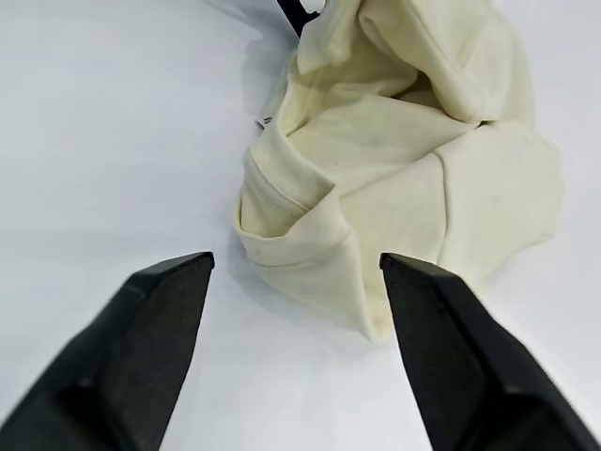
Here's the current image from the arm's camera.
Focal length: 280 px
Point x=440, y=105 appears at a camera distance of 148 millimetres.
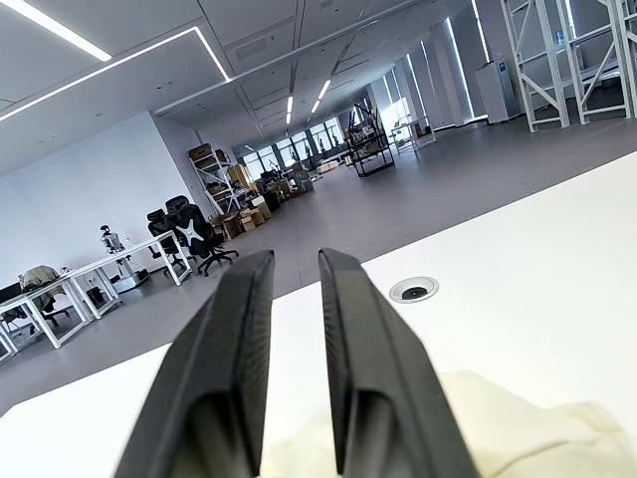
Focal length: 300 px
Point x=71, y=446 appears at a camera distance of 408 millimetres.
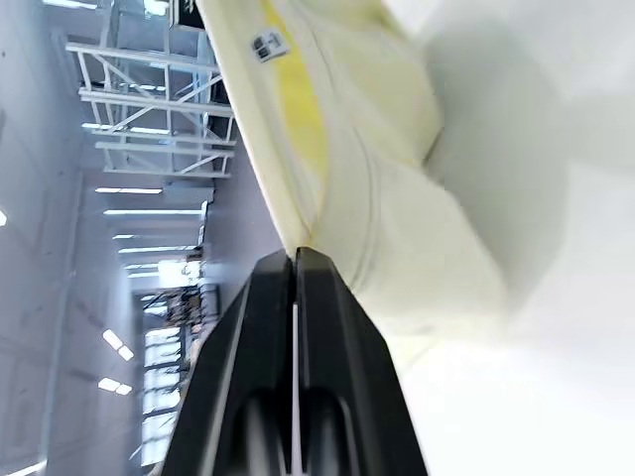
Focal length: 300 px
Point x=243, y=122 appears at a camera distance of 107 millimetres.
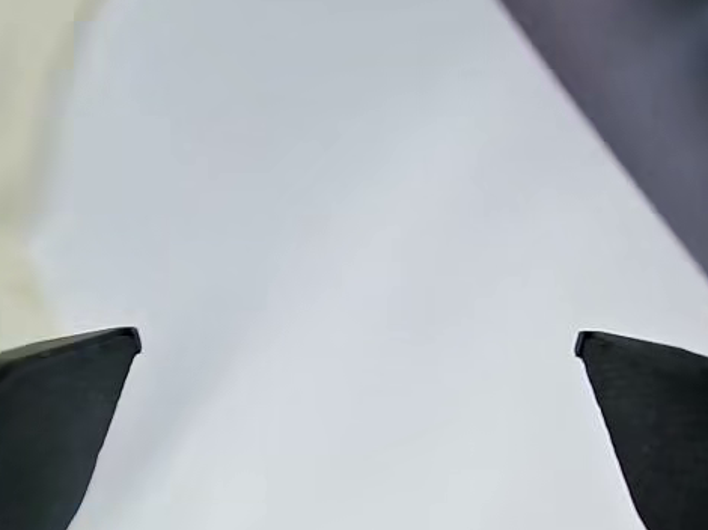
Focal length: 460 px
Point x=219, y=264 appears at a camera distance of 187 millimetres.
